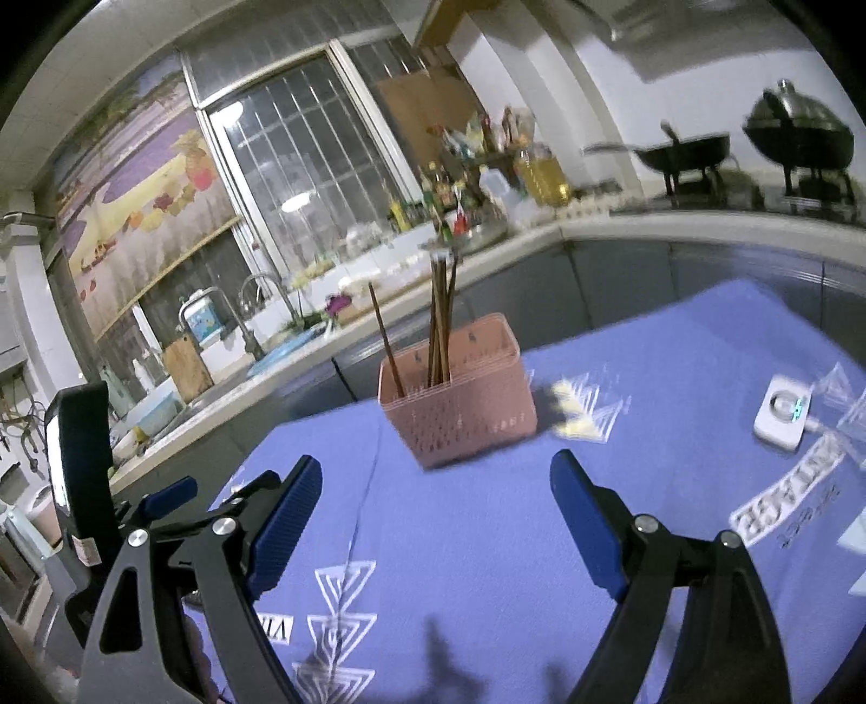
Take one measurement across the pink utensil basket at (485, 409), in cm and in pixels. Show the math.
Physical size ~ 15.9 cm
Edges: (388, 419), (523, 370)
Size in pixels = sqrt((523 - 388)**2 + (419 - 370)**2) = 144 px
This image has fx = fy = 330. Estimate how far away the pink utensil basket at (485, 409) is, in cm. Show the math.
Distance = focal length * physical size / size in pixels = 330 * 15.9 / 144 = 36.4 cm
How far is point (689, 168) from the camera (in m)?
0.526
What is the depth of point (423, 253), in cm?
104.0
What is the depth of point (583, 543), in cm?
8.3
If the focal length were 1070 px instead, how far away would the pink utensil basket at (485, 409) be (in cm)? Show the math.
Distance = focal length * physical size / size in pixels = 1070 * 15.9 / 144 = 118.1 cm
